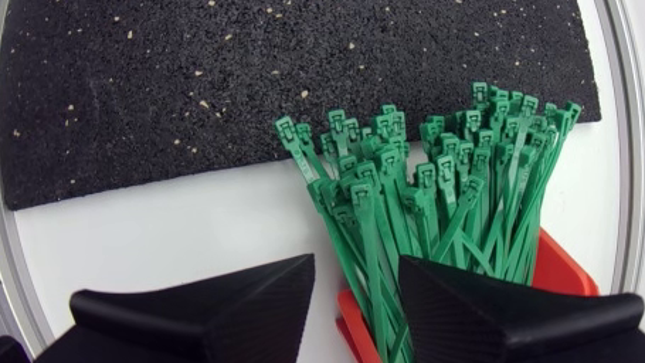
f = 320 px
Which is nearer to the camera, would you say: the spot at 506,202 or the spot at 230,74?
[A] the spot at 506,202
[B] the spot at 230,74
A
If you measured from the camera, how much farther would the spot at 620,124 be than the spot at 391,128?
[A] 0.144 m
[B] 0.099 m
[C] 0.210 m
A
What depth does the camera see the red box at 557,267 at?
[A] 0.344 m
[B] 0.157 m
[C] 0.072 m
B
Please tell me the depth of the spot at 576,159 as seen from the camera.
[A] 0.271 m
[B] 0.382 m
A
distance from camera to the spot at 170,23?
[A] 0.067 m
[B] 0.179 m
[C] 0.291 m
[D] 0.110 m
B
